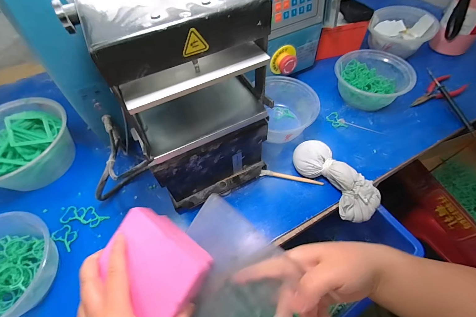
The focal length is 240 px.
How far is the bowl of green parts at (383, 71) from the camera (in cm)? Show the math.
Endpoints: (335, 75), (416, 75)
Real size ≈ 15.9 cm
Size in pixels = 416 − 335 = 81 px
Depth = focal length × real size ÷ size in pixels = 240 × 15.9 ÷ 81 = 47.1 cm
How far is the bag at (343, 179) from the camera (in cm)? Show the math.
Endpoints: (300, 143), (371, 217)
Real size ≈ 15.5 cm
Size in pixels = √((371 − 300)² + (217 − 143)²) = 103 px
Depth = focal length × real size ÷ size in pixels = 240 × 15.5 ÷ 103 = 36.1 cm
